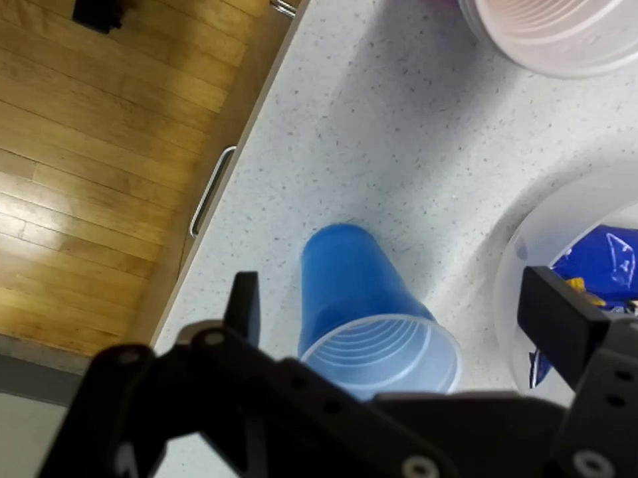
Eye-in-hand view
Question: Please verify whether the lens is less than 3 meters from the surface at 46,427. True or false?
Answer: true

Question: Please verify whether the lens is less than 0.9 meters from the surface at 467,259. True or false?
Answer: true

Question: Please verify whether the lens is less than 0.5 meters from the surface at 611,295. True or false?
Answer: true

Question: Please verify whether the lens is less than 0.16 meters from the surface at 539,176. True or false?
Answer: false

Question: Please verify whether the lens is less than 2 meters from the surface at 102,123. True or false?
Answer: true

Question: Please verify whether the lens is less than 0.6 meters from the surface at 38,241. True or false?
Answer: false

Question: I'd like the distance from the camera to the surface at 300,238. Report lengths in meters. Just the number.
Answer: 0.353

